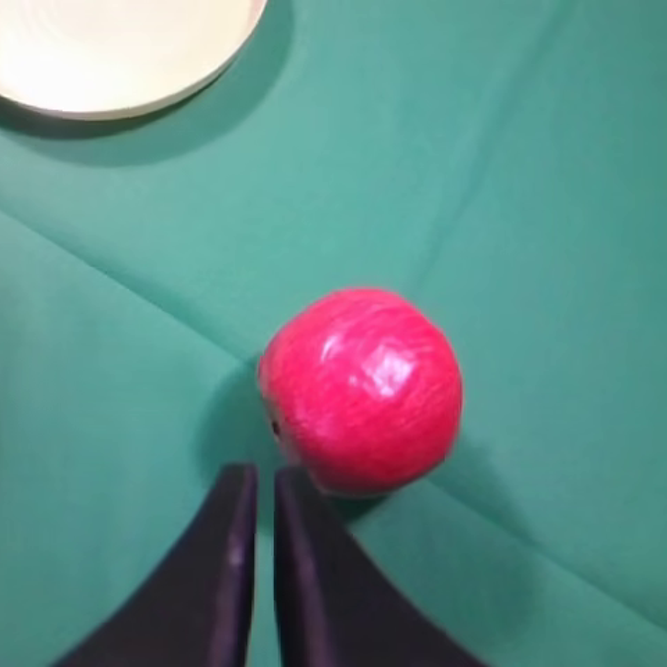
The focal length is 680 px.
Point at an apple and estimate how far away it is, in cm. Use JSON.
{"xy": [360, 391], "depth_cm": 22.5}
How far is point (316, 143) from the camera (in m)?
0.335
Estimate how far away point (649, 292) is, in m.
0.312
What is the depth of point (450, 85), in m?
0.345
